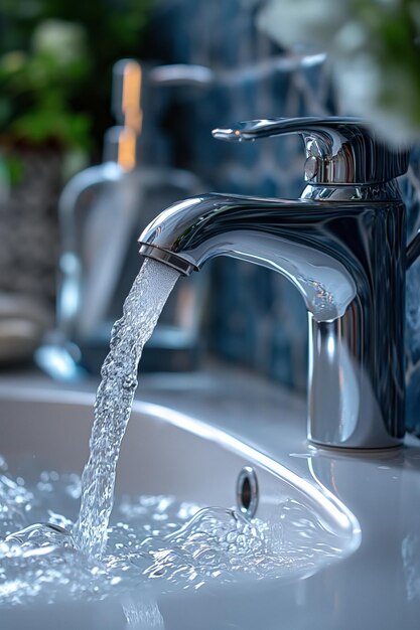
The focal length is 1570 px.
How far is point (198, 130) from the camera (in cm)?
116.5
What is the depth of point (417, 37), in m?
0.557
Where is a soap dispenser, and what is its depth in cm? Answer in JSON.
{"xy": [114, 256], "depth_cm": 104.2}
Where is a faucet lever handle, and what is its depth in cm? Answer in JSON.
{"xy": [329, 147], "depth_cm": 71.5}
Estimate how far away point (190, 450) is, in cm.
82.6
